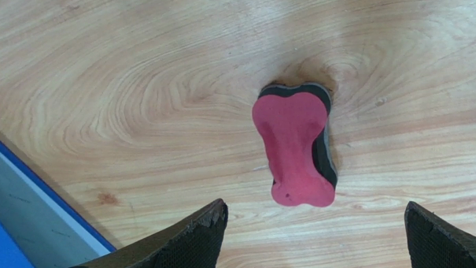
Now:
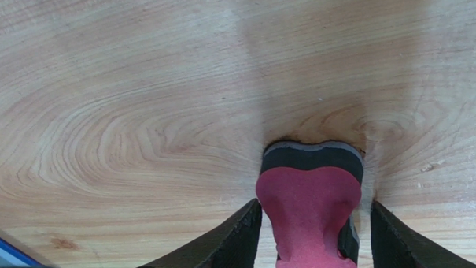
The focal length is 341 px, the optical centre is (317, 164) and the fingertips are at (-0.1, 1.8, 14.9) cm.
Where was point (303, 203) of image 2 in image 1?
[287, 126]
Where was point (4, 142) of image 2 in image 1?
[75, 102]
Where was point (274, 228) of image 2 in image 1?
[268, 152]
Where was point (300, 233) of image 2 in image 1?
[288, 156]
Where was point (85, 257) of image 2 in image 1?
[123, 212]
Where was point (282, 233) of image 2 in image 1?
[274, 156]
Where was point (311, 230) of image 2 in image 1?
[295, 153]
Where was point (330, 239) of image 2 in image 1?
[309, 160]
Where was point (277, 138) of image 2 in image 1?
[268, 83]
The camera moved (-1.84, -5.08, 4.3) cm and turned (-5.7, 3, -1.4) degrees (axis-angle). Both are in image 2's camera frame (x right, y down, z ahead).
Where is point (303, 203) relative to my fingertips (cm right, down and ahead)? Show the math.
Same point in image 1: (287, 126)
Lens distortion: small
With the camera's turn undone = (287, 126) rotated by (5.7, -3, 1.4) degrees = (270, 90)
Shift in y = 90 - 203 = -113 px
Pixels from centre = 90 - 164 = -74 px
Depth = (focal length × move down - pixels from centre × move ahead) / shift = (341 × (-5.08) - (-74) × 4.3) / (-113) = (-1732.28 - (-318.2)) / (-113) = -1414.08 / (-113) = 12.5 cm
Right of the camera = (x - centre x) × depth / focal length = (303 - 317) × 12.5 / 341 = -0.5 cm
Down from the camera = (y - centre y) × depth / focal length = (203 - 164) × 12.5 / 341 = 1.4 cm
From the fingertips = (right, down, depth) - fingertips = (-0.5, 1.4, 12.5) - (-0.1, 1.8, 14.9) = (-0.4, -0.4, -2.4) cm
Between the fingers? no
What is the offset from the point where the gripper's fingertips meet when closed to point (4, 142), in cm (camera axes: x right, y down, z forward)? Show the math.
Same point in image 1: (75, 102)
Lens distortion: small
With the camera's turn undone = (75, 102) rotated by (5.7, -3, 1.4) degrees = (43, 56)
Shift in y = 56 - 142 = -86 px
Pixels from centre = 56 - 164 = -108 px
Depth = (focal length × move down - pixels from centre × move ahead) / shift = (341 × (-5.08) - (-108) × 4.3) / (-86) = (-1732.28 - (-464.4)) / (-86) = -1267.88 / (-86) = 14.7 cm
Right of the camera ≈ -13.7 cm
Down from the camera ≈ -1.0 cm
From the fingertips = (right, down, depth) - fingertips = (-13.7, -1.0, 14.7) - (-0.1, 1.8, 14.9) = (-13.6, -2.8, -0.2) cm
Between the fingers? no
